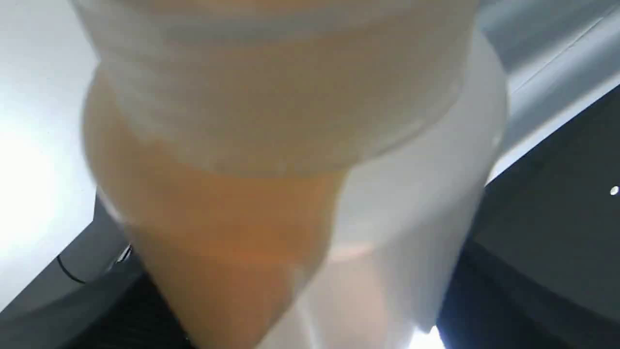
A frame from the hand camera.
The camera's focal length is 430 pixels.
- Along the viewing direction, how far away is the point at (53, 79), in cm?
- About 40.6 cm.
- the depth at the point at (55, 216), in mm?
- The camera is 543 mm from the point at (55, 216).
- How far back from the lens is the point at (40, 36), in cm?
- Close to 36.1 cm.
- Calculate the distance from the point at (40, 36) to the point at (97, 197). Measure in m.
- About 0.306 m apart.
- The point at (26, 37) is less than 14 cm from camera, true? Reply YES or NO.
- NO.
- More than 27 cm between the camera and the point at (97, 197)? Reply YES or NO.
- YES.
